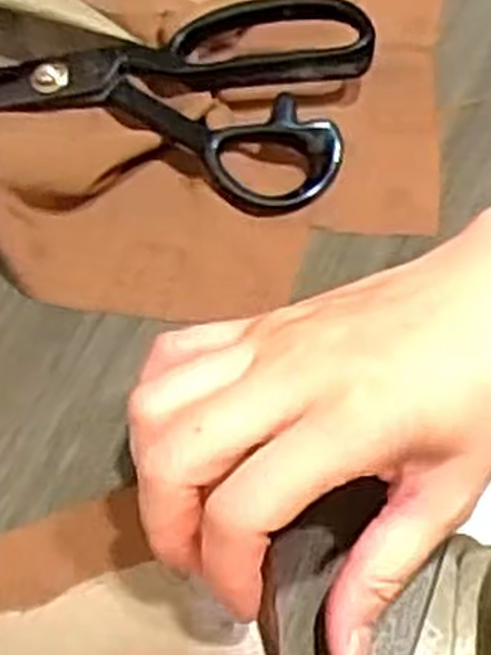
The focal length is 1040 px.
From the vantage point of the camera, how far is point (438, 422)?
0.958 feet

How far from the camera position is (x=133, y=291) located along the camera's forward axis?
0.412m

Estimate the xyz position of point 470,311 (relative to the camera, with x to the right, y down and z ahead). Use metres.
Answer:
(0.069, -0.005, 0.314)

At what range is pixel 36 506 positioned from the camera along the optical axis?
364mm

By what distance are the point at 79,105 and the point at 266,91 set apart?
0.080 meters

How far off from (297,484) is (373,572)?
0.171 feet

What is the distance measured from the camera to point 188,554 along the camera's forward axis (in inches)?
11.87

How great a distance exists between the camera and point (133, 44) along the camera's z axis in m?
0.456

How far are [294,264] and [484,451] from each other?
13.2cm

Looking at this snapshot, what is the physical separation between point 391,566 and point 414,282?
0.287ft

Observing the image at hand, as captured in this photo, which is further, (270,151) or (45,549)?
(270,151)

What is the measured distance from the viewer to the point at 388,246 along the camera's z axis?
0.410m

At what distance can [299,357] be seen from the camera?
29.7cm

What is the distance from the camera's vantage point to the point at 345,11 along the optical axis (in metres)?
0.439

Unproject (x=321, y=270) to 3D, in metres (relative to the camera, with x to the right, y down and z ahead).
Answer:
(0.030, -0.022, 0.410)

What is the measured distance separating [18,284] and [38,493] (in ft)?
0.295

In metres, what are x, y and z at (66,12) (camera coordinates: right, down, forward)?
(-0.075, -0.133, 0.447)

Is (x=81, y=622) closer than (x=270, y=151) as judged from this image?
Yes

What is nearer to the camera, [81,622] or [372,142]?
[81,622]

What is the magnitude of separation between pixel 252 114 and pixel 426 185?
0.281 feet

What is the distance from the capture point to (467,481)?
0.309 metres
